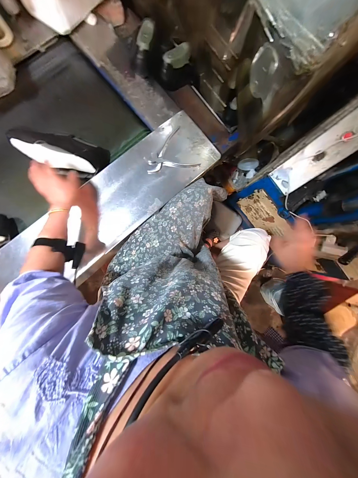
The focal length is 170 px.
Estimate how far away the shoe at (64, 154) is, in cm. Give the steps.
Edge pixels: (9, 130), (103, 168)
Real size across the line of sight ≈ 32.7 cm
Apparent size = √((103 - 9)² + (168 - 130)²) = 101 px
Distance from the camera = focal length × real size / apparent size = 170 × 32.7 / 101 = 55.0 cm
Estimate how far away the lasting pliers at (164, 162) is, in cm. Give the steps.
Edge pixels: (179, 127), (148, 174)
Real size across the line of sight ≈ 20.1 cm
Apparent size = √((179 - 148)² + (174 - 127)²) = 56 px
Distance from the camera = focal length × real size / apparent size = 170 × 20.1 / 56 = 61.0 cm
